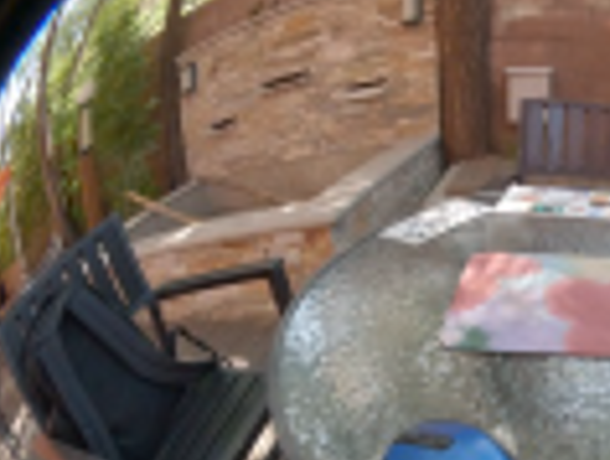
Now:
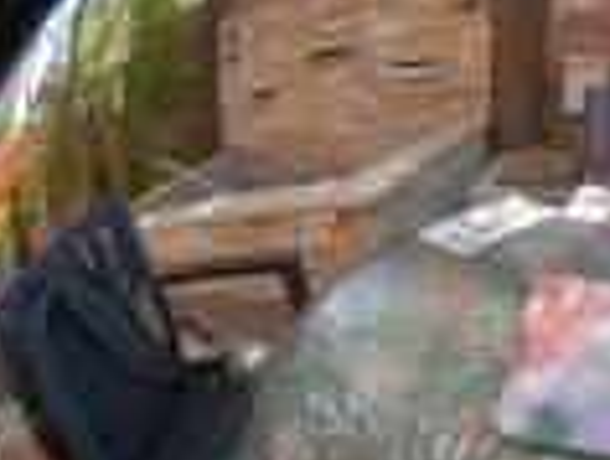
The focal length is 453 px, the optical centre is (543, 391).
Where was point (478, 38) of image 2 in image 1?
[425, 56]
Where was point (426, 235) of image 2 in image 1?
[386, 233]
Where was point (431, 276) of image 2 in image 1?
[391, 261]
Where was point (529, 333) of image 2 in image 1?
[464, 289]
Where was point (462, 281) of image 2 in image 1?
[415, 263]
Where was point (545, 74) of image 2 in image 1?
[490, 86]
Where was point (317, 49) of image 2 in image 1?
[274, 75]
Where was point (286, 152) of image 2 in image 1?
[248, 179]
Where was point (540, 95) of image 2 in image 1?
[486, 106]
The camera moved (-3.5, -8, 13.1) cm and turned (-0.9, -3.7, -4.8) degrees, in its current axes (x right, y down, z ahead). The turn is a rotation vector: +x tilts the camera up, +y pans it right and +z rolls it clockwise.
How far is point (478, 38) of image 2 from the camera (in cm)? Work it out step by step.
Same point in image 1: (425, 56)
Lens distortion: too large to triangulate
Depth ≈ 233.4 cm
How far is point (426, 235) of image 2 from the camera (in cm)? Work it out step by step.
Same point in image 1: (386, 233)
Lens distortion: too large to triangulate
Depth ≈ 49.2 cm
